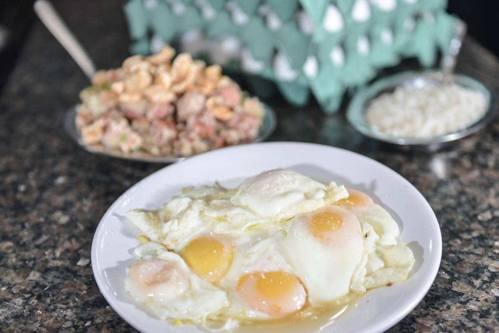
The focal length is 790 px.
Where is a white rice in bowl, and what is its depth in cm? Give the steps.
Position in the image: (426, 111)
Edges: (365, 116), (487, 103)
Span in pixels = √((487 − 365)² + (116 − 103)²) = 123 px
Actual span ≈ 12.0 cm
Distance = focal length × actual span / span in pixels = 790 × 12.0 / 123 = 77.1 cm
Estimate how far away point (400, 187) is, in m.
0.639
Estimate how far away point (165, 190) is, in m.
0.665
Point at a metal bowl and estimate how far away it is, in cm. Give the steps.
Position in the image: (151, 157)
Edges: (76, 142), (274, 130)
Span in pixels = √((274 − 76)² + (142 − 130)²) = 198 px
Actual span ≈ 19.5 cm
Distance = focal length × actual span / span in pixels = 790 × 19.5 / 198 = 77.8 cm
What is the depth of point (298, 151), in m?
0.698
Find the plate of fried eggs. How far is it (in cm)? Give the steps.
Position in the image: (268, 252)
Edges: (94, 261), (441, 244)
Span in pixels = √((441 − 94)² + (261 − 244)²) = 347 px
Actual span ≈ 25.3 cm
Distance = focal length × actual span / span in pixels = 790 × 25.3 / 347 = 57.6 cm
